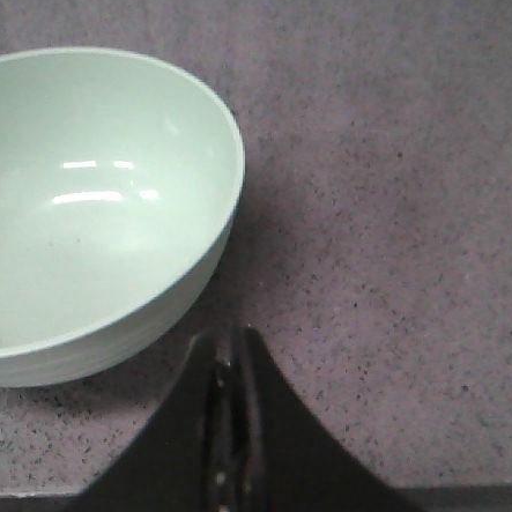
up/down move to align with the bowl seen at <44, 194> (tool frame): 0.039m down.
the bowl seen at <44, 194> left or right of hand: Left.
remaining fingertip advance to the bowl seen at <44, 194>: 0.242m.
